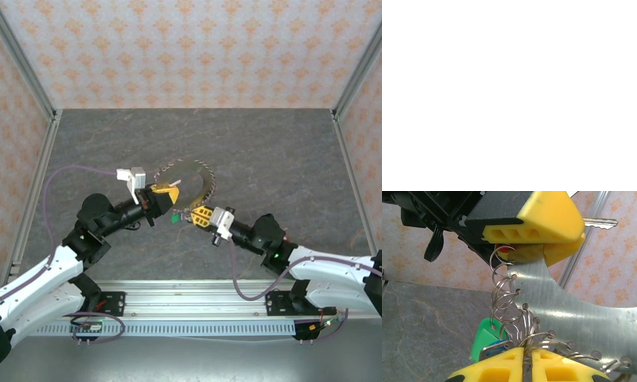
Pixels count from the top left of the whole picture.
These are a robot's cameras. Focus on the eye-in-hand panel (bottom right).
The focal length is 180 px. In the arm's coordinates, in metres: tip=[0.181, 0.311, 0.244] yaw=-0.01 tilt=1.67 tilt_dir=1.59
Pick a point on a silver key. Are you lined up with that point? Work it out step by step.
Silver key: at (600, 222)
Where the gripper would land if lowered vertically: (528, 355)
Error right in the picture: about 0.023 m
Error up in the picture: about 0.047 m
Picture right, in the arm's axes = (cos(yaw), sin(yaw)) = (cos(-0.01), sin(-0.01)) = (1.000, -0.010)
Picture up, in the arm's axes = (-sin(yaw), cos(yaw)) = (0.010, 1.000)
Move = error right * picture right + error up * picture up = 0.023 * (1.000, -0.010) + 0.047 * (0.010, 1.000) = (0.023, 0.047) m
Goal = tip + move = (0.181, 0.311) + (0.023, 0.047) = (0.204, 0.358) m
Distance to move = sqrt(0.023^2 + 0.047^2) = 0.052 m
Lined up (within 0.02 m)? 0.052 >= 0.02, so no
